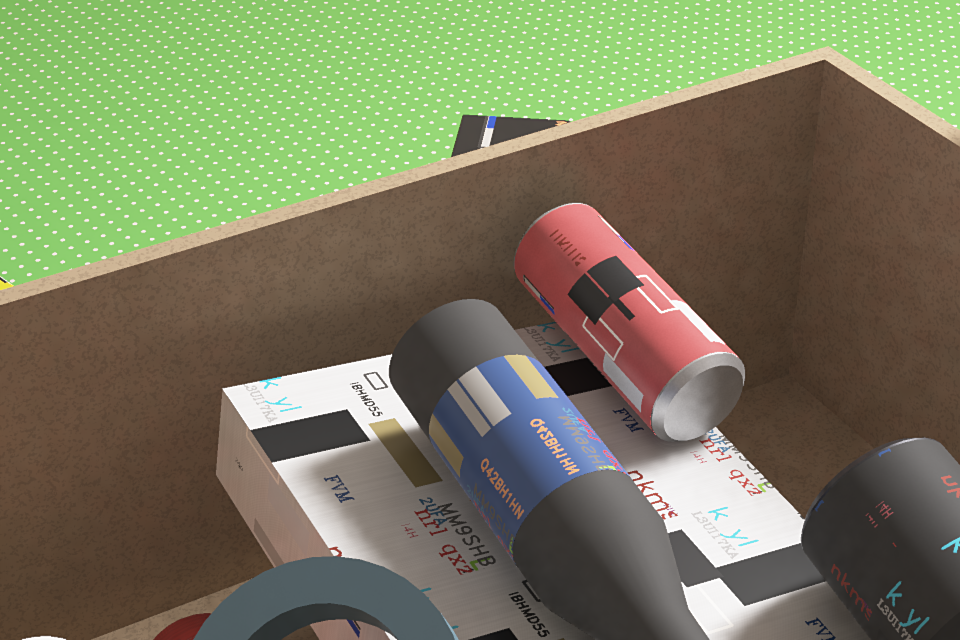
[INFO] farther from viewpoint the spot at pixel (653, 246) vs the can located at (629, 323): spot at pixel (653, 246)
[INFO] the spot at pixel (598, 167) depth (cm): 94.8
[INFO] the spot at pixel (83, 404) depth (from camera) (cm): 86.0
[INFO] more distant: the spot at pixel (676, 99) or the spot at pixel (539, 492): spot at pixel (676, 99)
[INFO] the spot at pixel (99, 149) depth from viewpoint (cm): 320.1
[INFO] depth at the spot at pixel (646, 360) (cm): 84.4
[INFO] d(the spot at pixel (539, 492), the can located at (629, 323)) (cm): 14.7
